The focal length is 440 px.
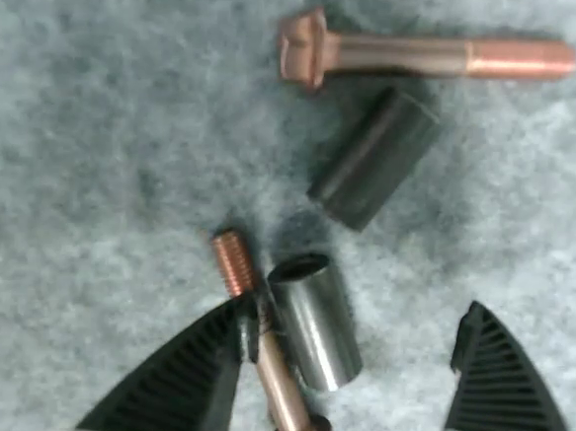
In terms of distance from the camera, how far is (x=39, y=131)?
0.115 metres

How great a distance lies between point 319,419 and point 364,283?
44 mm

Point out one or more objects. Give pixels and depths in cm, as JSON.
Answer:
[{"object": "sleeve", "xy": [315, 323], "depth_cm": 11.6}, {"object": "bolt", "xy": [262, 356], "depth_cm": 12.5}]

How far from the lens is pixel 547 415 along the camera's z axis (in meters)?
0.080

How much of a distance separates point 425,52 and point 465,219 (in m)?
0.047

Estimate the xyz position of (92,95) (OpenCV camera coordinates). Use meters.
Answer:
(-0.049, -0.030, 0.113)

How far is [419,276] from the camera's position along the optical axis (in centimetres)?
12.8

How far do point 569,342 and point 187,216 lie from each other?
0.121 m

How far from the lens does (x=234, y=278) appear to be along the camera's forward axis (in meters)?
0.122

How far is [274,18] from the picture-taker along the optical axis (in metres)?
0.111

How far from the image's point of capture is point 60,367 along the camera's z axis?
13.0cm

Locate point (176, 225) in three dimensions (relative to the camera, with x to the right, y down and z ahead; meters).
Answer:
(-0.030, 0.003, 0.122)

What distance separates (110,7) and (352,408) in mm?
130

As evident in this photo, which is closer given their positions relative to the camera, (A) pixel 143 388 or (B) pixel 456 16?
(A) pixel 143 388

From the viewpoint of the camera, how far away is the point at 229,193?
12.0 centimetres

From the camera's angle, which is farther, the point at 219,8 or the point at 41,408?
the point at 41,408

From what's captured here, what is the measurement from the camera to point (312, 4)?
0.110 meters

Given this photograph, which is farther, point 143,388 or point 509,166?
point 509,166
